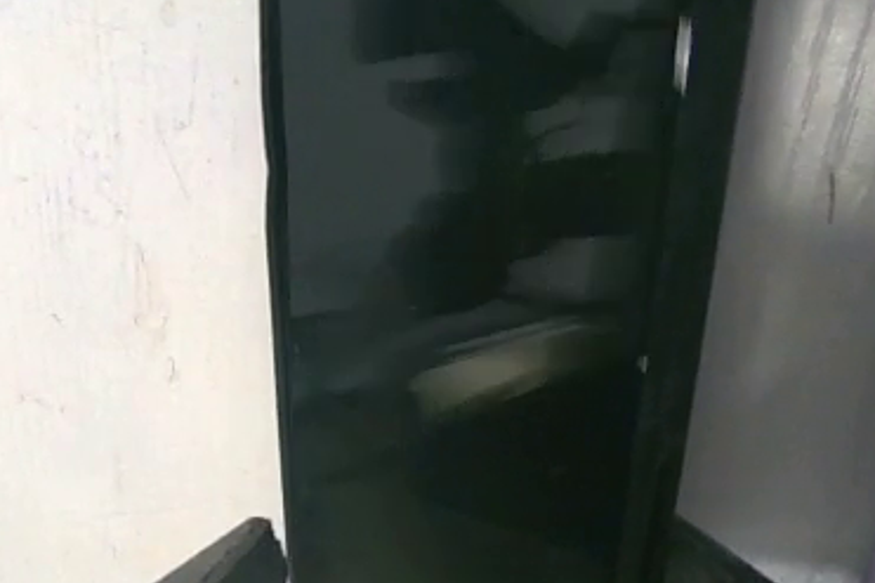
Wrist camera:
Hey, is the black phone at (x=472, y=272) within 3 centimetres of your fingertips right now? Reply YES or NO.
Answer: NO
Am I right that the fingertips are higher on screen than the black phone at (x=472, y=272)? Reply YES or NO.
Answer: NO
